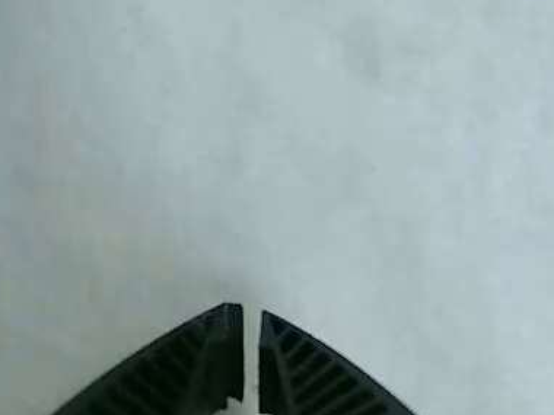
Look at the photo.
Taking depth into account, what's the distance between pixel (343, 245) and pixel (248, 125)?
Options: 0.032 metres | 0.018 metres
0.032 metres
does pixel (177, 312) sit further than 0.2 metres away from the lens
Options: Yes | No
No
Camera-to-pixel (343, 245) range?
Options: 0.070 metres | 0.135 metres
0.135 metres
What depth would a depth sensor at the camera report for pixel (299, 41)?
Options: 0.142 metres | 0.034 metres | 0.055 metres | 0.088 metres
0.142 metres
